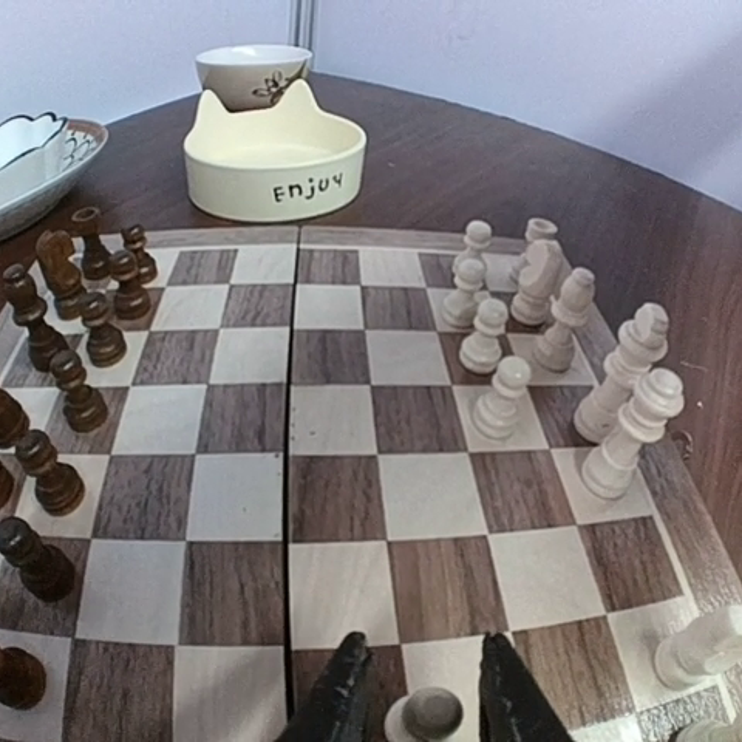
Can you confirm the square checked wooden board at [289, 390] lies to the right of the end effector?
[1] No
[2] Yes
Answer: [1] No
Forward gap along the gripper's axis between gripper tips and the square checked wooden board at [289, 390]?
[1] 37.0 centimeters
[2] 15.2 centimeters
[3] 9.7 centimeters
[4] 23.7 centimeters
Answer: [3] 9.7 centimeters
